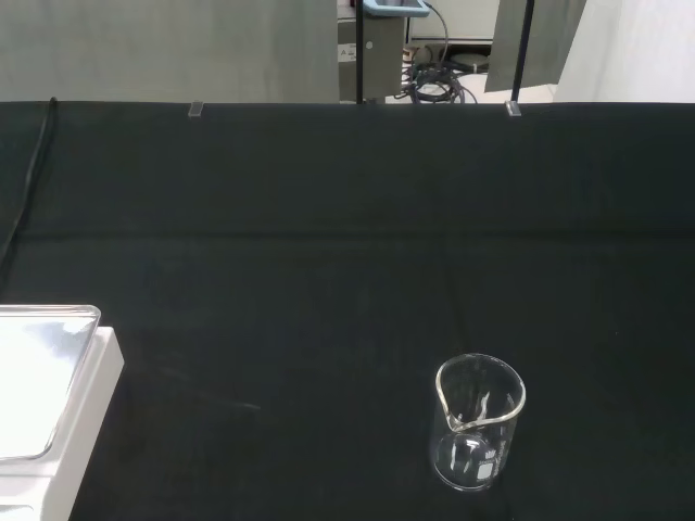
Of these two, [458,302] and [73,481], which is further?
[458,302]

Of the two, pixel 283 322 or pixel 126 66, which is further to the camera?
pixel 126 66

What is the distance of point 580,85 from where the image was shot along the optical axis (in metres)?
1.761

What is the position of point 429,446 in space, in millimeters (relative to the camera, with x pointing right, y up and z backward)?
(64, -152, -543)

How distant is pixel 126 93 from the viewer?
1342 millimetres

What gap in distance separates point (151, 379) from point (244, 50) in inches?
35.30

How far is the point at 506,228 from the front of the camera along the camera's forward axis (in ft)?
2.518

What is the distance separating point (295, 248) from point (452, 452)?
0.317 meters

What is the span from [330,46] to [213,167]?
1.970 feet

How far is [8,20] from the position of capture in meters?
1.220

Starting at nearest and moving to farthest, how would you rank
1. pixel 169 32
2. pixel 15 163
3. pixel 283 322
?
1. pixel 283 322
2. pixel 15 163
3. pixel 169 32

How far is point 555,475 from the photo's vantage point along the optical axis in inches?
20.77

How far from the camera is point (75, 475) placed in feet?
1.657

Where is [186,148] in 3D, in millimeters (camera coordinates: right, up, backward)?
(-220, 152, -892)

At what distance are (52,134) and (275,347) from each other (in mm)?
513

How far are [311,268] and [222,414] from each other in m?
0.201

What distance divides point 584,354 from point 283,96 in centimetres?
95.9

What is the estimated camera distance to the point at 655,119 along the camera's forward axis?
0.959 m

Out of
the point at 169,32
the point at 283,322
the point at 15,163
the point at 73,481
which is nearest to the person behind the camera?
the point at 73,481

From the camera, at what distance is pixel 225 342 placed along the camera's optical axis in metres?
0.630

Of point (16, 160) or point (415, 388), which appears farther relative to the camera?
point (16, 160)

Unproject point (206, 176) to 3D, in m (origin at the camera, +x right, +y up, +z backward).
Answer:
(-0.182, 0.108, -0.842)

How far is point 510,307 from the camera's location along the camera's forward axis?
0.669 m
